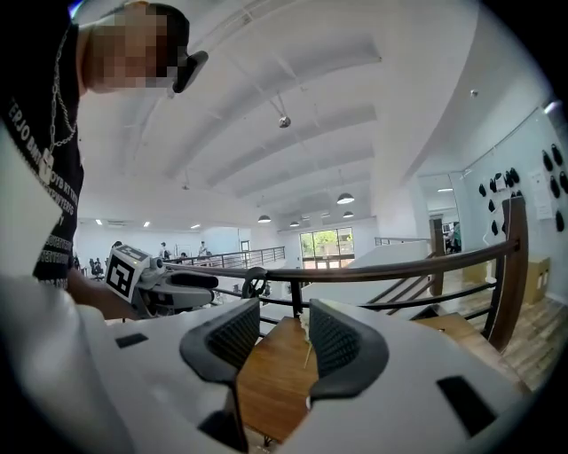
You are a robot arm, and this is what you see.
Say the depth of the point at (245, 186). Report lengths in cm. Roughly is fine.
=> approx. 502 cm
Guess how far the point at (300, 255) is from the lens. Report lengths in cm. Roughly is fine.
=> approx. 614 cm
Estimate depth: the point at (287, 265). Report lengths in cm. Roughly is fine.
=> approx. 599 cm
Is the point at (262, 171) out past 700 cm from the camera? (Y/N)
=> N
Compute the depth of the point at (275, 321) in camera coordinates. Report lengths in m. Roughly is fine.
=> approx. 0.87 m
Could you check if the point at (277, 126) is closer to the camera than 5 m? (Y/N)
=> Y
